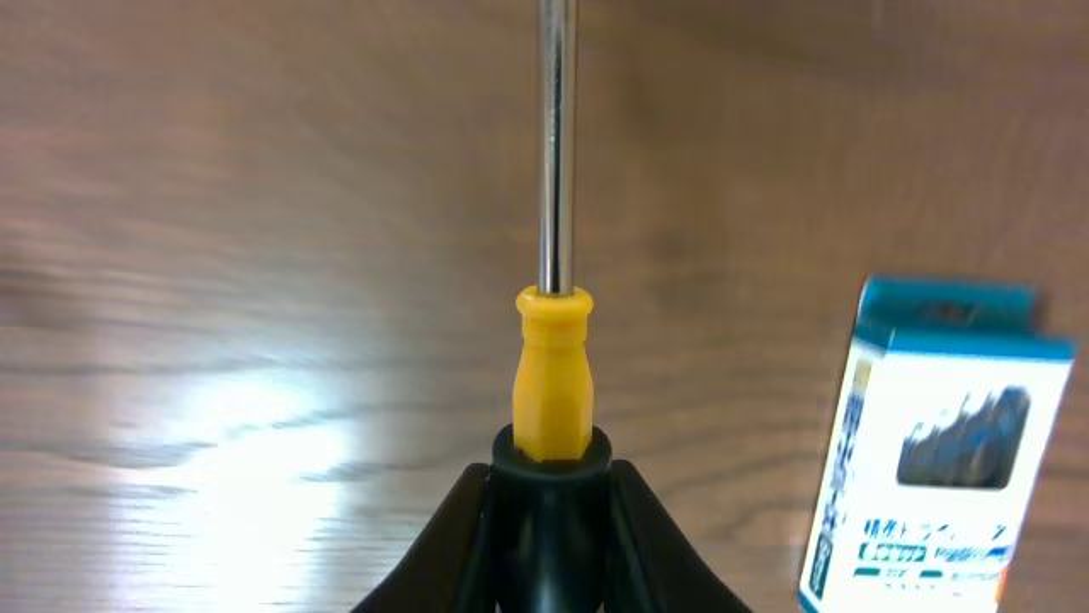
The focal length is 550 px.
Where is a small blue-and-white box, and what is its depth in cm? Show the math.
Pixel: (928, 450)
Opposite edges: (833, 431), (1034, 474)
Span in pixels = √((1034 − 833)² + (474 − 431)²) = 206 px
Real span ≈ 7.7 cm
Distance from the camera = focal length × real span ÷ span in pixels = 550 × 7.7 ÷ 206 = 20.6 cm
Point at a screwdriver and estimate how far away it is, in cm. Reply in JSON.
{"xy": [553, 365], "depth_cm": 8.0}
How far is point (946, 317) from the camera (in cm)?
22.1
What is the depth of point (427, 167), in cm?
19.5
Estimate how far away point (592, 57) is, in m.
0.192
